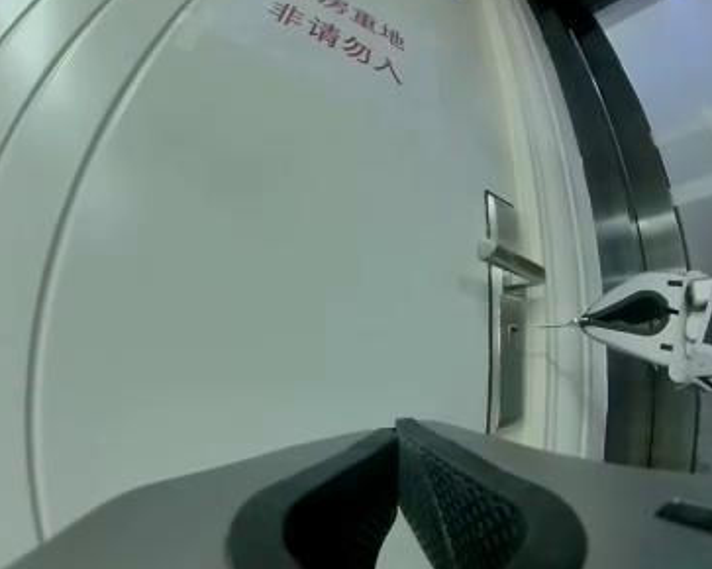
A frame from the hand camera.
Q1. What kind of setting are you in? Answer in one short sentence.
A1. I am in front of a closed, pale door with red Chinese writing on it.

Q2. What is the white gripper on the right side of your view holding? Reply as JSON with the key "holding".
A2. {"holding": "a thin metal object, seen edge-on"}

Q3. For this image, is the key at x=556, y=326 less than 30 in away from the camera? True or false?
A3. True

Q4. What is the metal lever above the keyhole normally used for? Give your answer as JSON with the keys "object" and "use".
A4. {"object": "lever handle", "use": "pressing down to unlatch and open the door"}

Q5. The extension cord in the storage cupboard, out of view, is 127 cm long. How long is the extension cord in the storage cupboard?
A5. 127 cm

